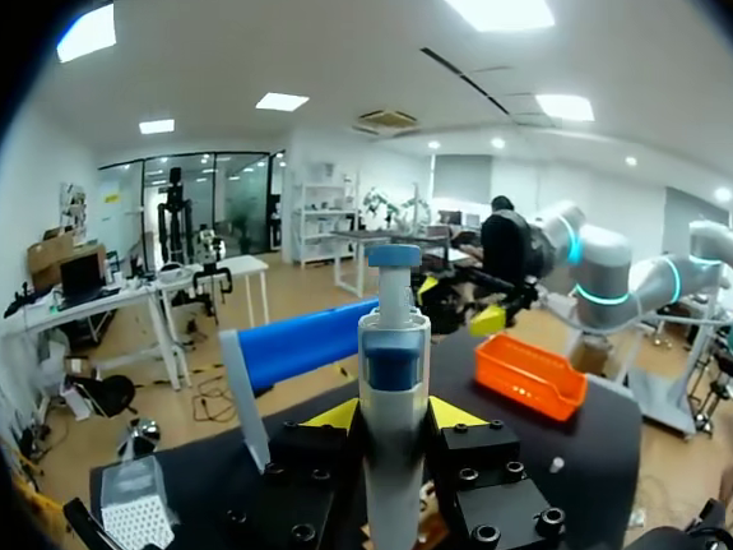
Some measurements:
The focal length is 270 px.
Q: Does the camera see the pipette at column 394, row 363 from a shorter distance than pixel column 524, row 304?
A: Yep.
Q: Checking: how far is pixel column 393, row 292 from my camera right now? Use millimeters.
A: 93 mm.
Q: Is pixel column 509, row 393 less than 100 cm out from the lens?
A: Yep.
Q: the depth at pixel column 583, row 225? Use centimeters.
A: 36.2 cm.
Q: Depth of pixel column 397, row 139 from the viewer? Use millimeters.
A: 4891 mm.
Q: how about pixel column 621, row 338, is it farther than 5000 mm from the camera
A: Nope.
